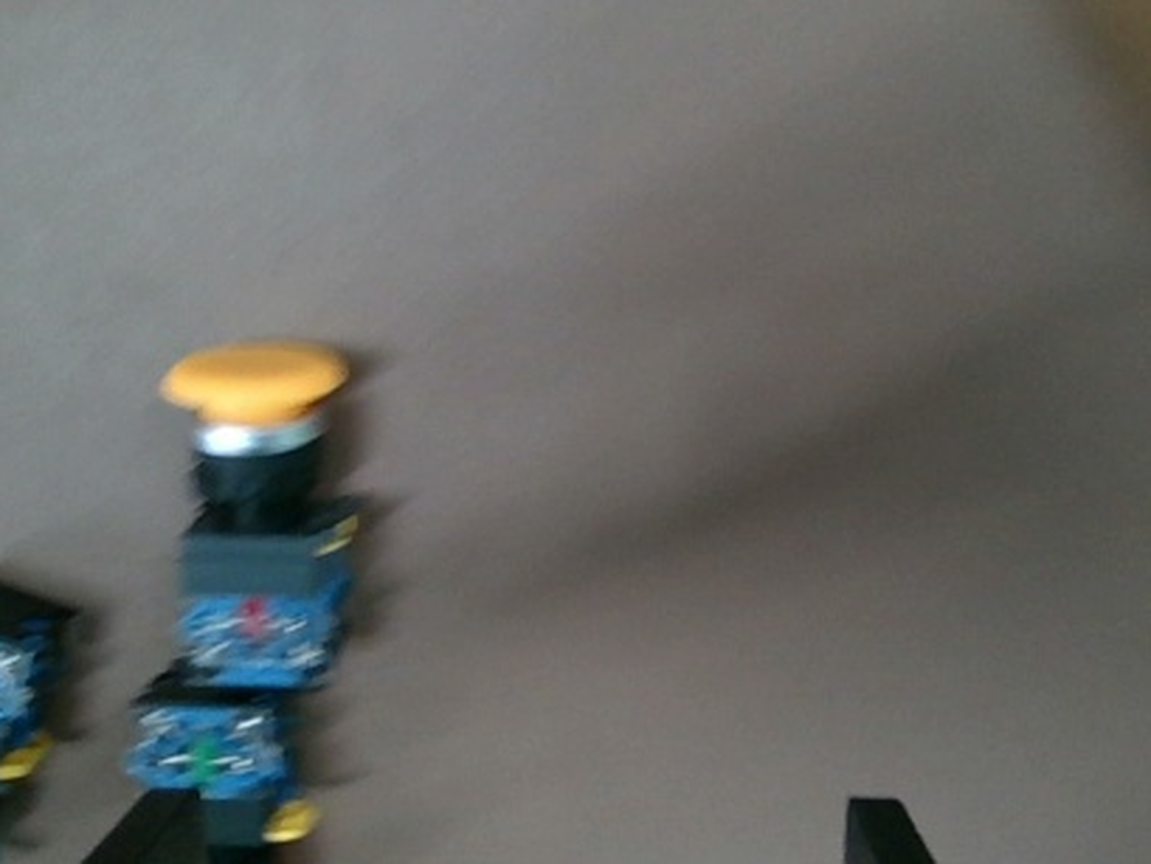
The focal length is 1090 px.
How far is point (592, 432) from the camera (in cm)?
27.8
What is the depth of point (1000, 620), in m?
0.292
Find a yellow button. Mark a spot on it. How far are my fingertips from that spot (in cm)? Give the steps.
Where the fingertips would meet: at (534, 817), depth ≈ 16.4 cm
Yellow button: at (246, 381), depth ≈ 24.3 cm
Ahead = object depth - fingertip depth = 24.3 - 16.4 = 7.9 cm
Right of the fingertips ≈ -7.0 cm
Down from the fingertips ≈ -6.9 cm
Total distance = sqrt(ahead^2 + right^2 + down^2) = sqrt(7.9^2 + (-7.0)^2 + (-6.9)^2) = 12.6 cm
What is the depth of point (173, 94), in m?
0.257
